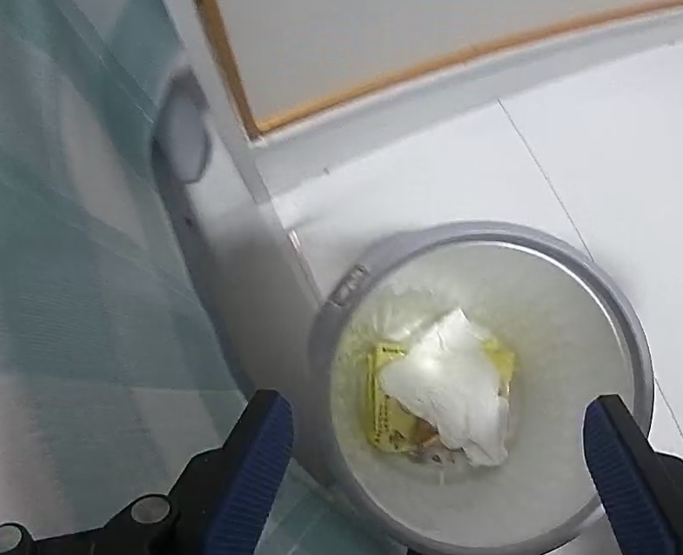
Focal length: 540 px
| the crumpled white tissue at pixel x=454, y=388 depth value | 0.465m |
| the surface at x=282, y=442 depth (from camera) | 0.110m |
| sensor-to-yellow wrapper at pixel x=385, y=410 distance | 0.472m |
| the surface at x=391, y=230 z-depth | 0.552m |
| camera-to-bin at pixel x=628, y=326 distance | 0.286m |
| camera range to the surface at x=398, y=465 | 0.459m |
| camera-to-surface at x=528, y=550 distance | 0.257m |
